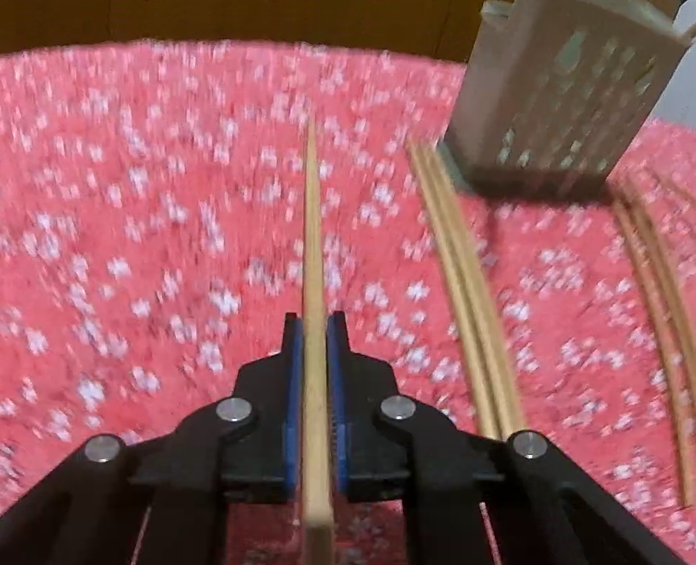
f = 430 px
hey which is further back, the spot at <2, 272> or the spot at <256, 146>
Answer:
spot at <256, 146>
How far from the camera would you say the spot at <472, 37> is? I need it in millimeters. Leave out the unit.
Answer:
1287
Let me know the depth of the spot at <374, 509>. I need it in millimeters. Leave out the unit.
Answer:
147
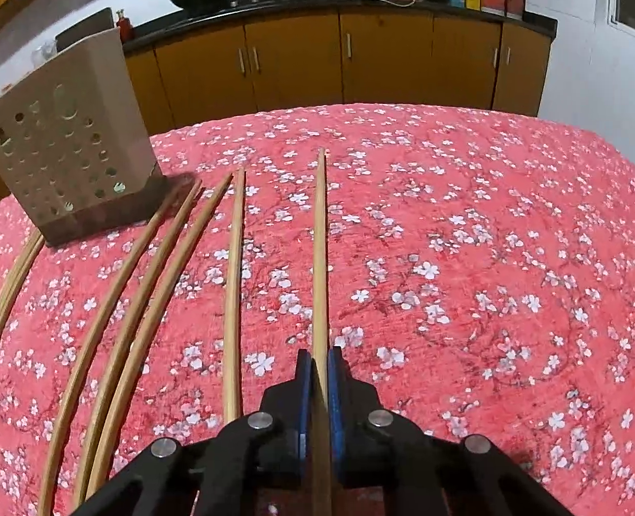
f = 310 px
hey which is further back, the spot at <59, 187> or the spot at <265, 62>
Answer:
spot at <265, 62>
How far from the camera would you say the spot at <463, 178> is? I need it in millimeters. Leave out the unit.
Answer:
219
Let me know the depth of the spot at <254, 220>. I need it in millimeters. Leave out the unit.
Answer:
195
